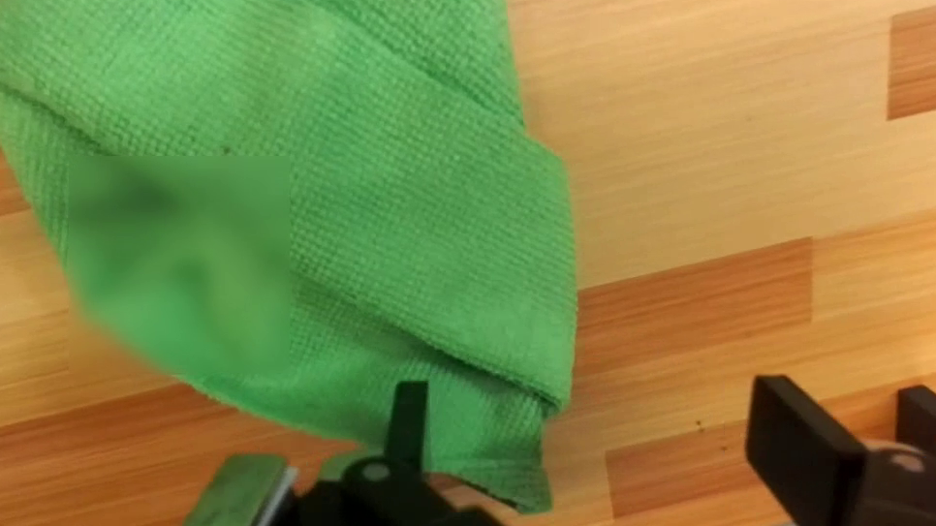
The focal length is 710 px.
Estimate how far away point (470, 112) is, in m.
0.180
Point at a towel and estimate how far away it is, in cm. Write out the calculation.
Position in the image: (399, 200)
Opposite edges: (54, 249), (574, 249)
Apparent size = 574 − 54 = 520 px
Real size ≈ 13.3 cm
Distance = focal length × real size / apparent size = 710 × 13.3 / 520 = 18.2 cm
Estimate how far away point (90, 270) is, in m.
0.180
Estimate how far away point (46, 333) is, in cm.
20.5
